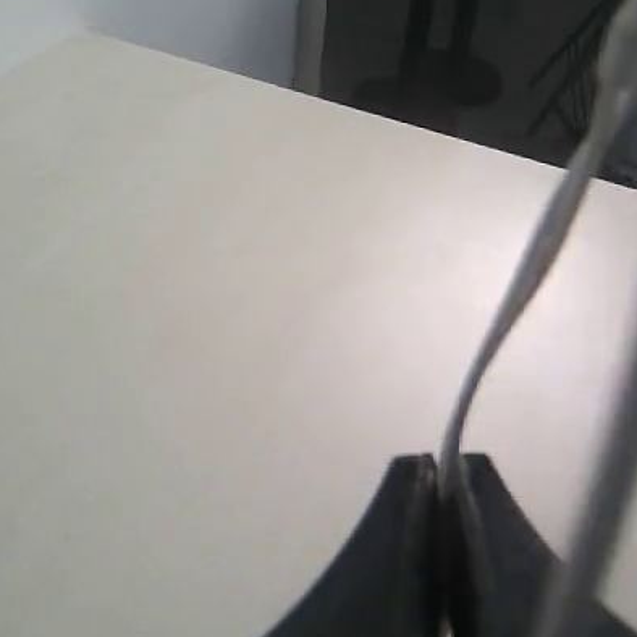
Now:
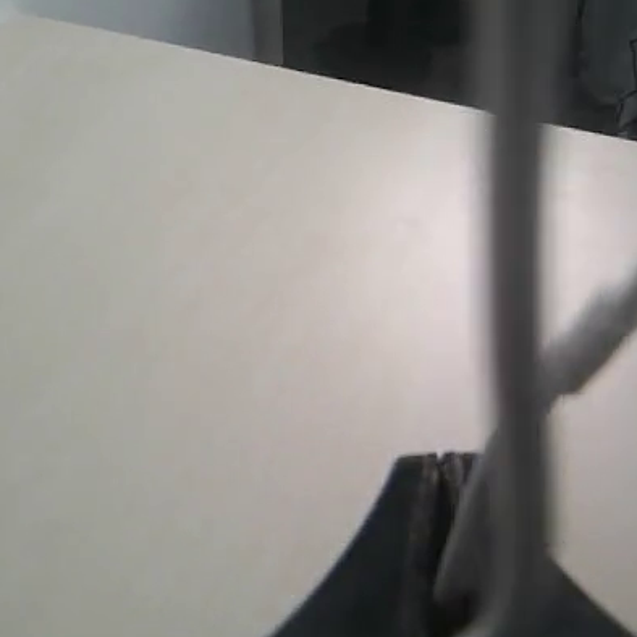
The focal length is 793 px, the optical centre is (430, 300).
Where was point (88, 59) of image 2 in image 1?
[141, 74]
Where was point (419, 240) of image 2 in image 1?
[446, 268]
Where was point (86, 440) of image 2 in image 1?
[113, 423]
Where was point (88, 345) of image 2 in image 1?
[121, 334]
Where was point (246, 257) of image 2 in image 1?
[279, 268]
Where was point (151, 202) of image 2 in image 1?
[191, 209]
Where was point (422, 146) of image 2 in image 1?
[454, 182]
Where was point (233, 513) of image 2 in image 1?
[250, 505]
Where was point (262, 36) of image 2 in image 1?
[299, 77]
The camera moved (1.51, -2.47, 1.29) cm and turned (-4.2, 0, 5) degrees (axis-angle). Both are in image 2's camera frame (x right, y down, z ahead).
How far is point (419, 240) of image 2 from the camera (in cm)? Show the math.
Match in image 1: (446, 268)
Lens distortion: small
Without the rotation = (446, 268) rotated by (4.2, 0, -5) degrees = (441, 208)
Shift in y = 208 - 240 = -32 px
Pixels from centre = 208 - 300 = -92 px
Depth = (focal length * move down - pixels from centre * move ahead) / shift = (793 * (-2.47) - (-92) * 1.29) / (-32) = (-1958.71 - (-118.68)) / (-32) = -1840.03 / (-32) = 57.5 cm
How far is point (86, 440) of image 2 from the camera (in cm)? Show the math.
Match in image 1: (113, 423)
Lens distortion: small
Without the rotation = (113, 423) rotated by (4.2, 0, -5) degrees = (125, 391)
Shift in y = 391 - 440 = -49 px
Pixels from centre = 391 - 300 = 91 px
Depth = (focal length * move down - pixels from centre * move ahead) / shift = (793 * (-2.47) - 91 * 1.29) / (-49) = (-1958.71 - 117.39) / (-49) = -2076.1 / (-49) = 42.4 cm
